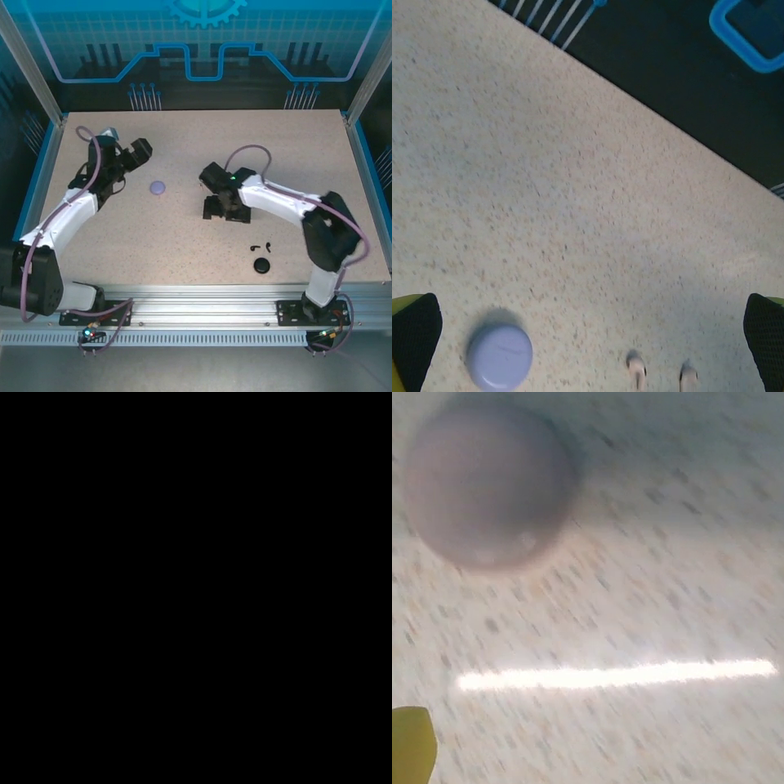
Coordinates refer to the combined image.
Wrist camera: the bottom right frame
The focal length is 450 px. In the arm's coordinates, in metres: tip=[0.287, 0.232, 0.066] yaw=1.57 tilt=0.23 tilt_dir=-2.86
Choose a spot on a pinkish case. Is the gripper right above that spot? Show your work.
Pinkish case: pixel (489, 502)
Where the gripper would land: (643, 627)
Gap right in the image ≈ -0.040 m
Gap up in the image ≈ 0.043 m
Image right, in the arm's axes = (cos(yaw), sin(yaw)) = (cos(1.57), sin(1.57)) = (0.001, 1.000)
Image up, in the arm's axes = (-sin(yaw), cos(yaw)) = (-1.000, 0.001)
Move = gap right × image right + gap up × image up = -0.040 × (0.001, 1.000) + 0.043 × (-1.000, 0.001) = (-0.043, -0.040) m
Target = tip + move = (0.287, 0.232) + (-0.043, -0.040) = (0.244, 0.192) m
Length of the move = √((-0.043)² + (-0.040)²) = 0.059 m
Lined up (within 0.02 m)? 0.059 ≥ 0.02, so no
